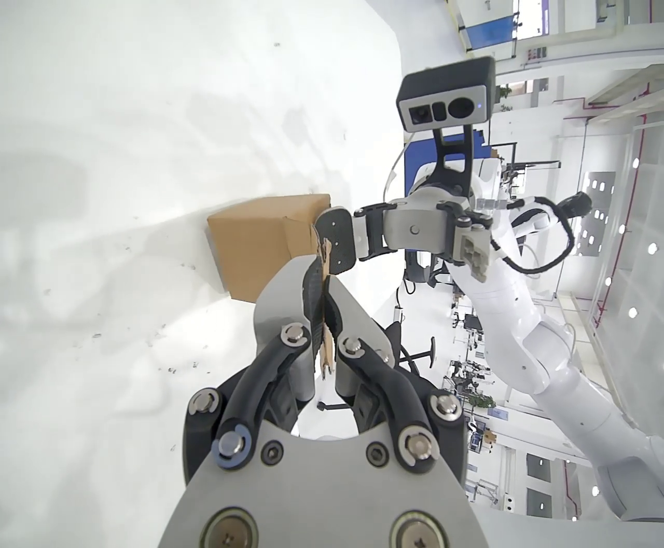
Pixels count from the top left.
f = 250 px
Is the distance from the camera to the spot at (140, 141) smaller than the distance from the camera to the spot at (62, 302)?

No.

The spot at (527, 40) is how far from the camera? A rough figure will do.

388 centimetres.

From where this photo was taken, how far away is the spot at (486, 267)? A rough figure will do.

15 centimetres.

Please tell me whether the spot at (527, 478) or the spot at (410, 225) is farther from the camera.

The spot at (527, 478).

Distance between the spot at (486, 267) and the spot at (140, 141) please
A rough figure will do.

25 centimetres.

What's the camera depth reading for the spot at (490, 531)? A rough figure will do.

28 centimetres.

What's the spatial distance between the spot at (490, 531) and the spot at (527, 478)? A rough figure will do.

704 centimetres.

